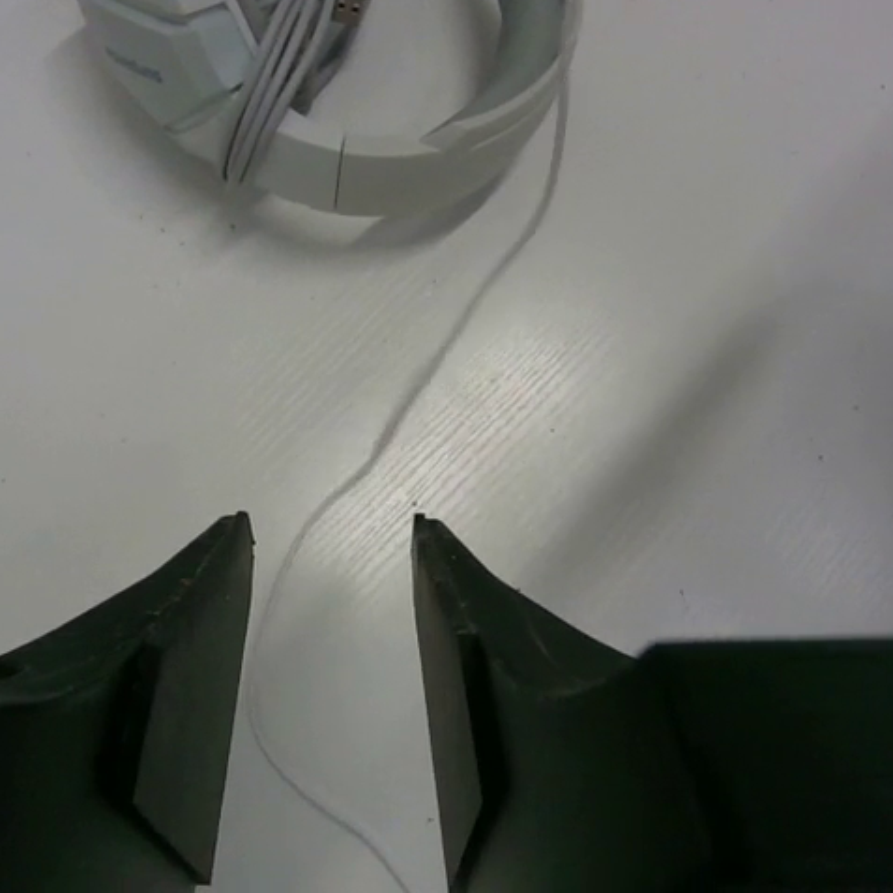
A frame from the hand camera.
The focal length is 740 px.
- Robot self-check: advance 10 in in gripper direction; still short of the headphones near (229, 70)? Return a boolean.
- False
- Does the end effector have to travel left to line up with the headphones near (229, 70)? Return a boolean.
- True
